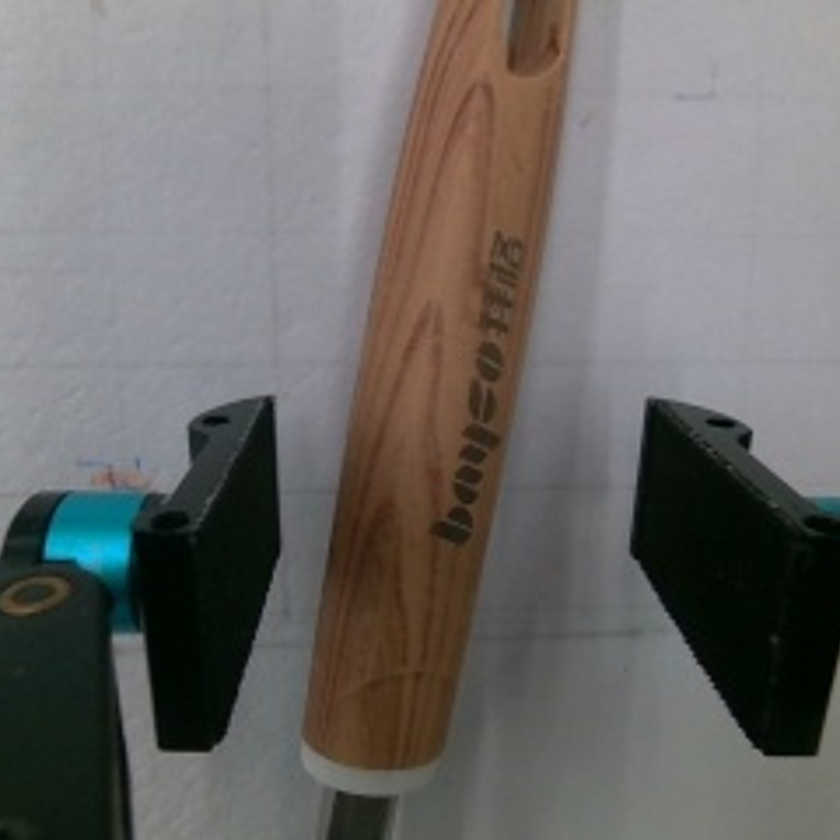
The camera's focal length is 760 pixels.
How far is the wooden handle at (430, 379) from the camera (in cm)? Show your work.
True span ≈ 2.0 cm
Edge pixels: (363, 367), (515, 394)
Span in pixels = √((515 - 363)² + (394 - 367)²) = 154 px
Depth = focal length × true span / span in pixels = 760 × 2.0 / 154 = 9.9 cm
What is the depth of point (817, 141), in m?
0.113
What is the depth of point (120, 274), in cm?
11.1
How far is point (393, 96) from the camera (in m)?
0.108
